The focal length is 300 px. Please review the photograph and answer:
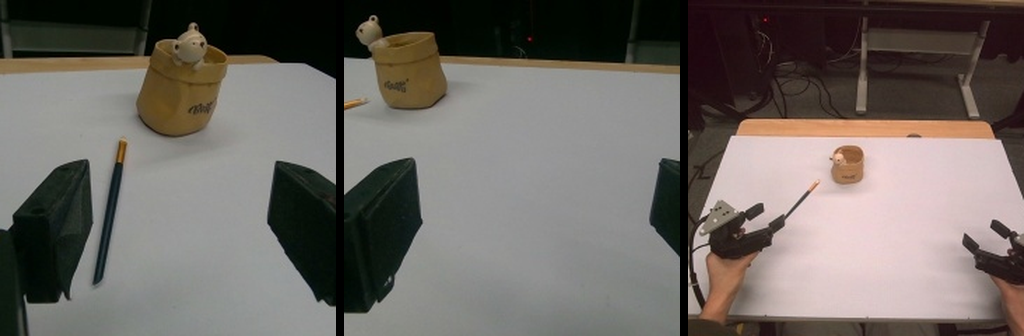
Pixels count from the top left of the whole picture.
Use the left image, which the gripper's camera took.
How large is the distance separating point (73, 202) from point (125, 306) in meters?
0.104

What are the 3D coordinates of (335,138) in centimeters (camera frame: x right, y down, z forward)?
(21.5, -3.9, 40.2)

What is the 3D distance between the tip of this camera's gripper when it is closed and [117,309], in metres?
0.088

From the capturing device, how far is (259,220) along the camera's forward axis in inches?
9.73

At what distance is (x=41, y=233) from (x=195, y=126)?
26.4cm

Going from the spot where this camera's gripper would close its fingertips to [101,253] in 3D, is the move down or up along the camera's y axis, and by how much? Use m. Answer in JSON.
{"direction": "down", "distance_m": 0.045}

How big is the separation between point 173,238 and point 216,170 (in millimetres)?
100

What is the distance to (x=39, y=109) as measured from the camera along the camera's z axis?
305mm

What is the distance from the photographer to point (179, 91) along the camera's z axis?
0.287 metres

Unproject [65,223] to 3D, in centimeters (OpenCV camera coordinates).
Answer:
(-2.6, 1.4, 7.6)

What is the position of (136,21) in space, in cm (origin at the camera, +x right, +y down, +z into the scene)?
(-18.1, -83.1, 171.3)

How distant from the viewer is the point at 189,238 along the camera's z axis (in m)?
0.215

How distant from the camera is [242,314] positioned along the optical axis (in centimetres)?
17.7

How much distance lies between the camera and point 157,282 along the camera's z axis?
18.0 centimetres

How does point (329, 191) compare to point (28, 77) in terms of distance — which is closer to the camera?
point (329, 191)

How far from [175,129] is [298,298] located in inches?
7.18

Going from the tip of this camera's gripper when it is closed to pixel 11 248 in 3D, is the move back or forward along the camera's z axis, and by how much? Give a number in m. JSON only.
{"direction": "back", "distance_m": 0.051}

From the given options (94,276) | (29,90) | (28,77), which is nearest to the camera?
(94,276)

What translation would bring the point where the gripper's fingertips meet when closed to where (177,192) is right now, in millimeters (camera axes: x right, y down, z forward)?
(4, 13, 137)

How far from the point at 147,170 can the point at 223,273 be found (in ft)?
0.360

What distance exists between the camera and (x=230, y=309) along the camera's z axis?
17.7 centimetres

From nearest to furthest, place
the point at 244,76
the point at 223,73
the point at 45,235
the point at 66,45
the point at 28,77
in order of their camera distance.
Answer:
the point at 45,235
the point at 223,73
the point at 28,77
the point at 244,76
the point at 66,45

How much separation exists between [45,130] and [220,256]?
0.191 metres

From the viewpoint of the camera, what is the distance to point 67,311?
6.04 inches

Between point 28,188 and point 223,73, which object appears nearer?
point 28,188

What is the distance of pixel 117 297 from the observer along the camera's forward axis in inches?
6.53

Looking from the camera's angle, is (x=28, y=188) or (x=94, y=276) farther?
(x=28, y=188)
